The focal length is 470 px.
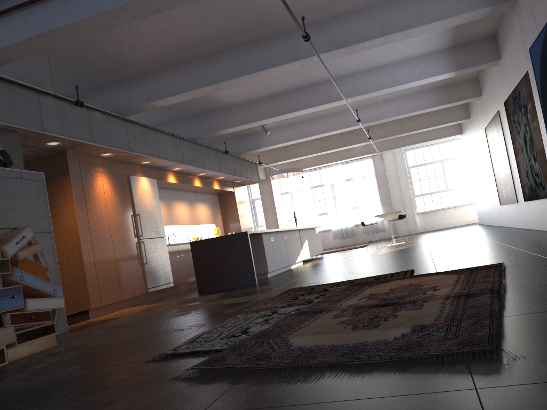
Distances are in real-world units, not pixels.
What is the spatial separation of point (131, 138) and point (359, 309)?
636 centimetres

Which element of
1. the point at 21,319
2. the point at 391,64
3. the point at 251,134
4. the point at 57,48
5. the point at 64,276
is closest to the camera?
the point at 21,319

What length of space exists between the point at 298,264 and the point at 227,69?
5.60 meters

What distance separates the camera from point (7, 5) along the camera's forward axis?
216 inches

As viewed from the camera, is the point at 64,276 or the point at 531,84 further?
the point at 64,276

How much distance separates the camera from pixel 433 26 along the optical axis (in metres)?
7.21

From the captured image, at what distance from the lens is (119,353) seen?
381 cm

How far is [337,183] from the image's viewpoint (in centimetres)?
2186

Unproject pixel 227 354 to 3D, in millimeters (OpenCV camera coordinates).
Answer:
(-401, 851, 2887)

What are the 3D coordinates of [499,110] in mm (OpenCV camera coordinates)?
(4586, -2348, 10560)

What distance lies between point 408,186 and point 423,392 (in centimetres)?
1990

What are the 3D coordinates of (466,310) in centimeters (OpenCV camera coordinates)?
(107, 59, 293)

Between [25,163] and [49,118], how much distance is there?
1563 mm

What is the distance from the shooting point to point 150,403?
7.40 ft

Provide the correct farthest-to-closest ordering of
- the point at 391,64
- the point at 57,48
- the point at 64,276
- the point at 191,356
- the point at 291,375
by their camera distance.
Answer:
the point at 391,64
the point at 64,276
the point at 57,48
the point at 191,356
the point at 291,375

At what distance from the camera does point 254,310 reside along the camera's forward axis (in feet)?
15.6

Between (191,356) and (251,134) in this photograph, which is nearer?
(191,356)

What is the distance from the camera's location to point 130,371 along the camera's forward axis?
307 centimetres

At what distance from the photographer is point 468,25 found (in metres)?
8.72

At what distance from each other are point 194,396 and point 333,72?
872 centimetres

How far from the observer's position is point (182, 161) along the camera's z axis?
33.8ft

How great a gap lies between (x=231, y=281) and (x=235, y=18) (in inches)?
171

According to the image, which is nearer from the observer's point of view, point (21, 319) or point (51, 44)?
point (21, 319)
